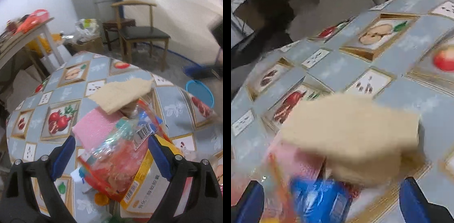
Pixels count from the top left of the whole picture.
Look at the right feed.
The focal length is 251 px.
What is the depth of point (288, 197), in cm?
23.7
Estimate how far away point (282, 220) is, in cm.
21.9
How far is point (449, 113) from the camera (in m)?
0.24
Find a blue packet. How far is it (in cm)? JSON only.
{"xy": [320, 207], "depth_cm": 21.8}
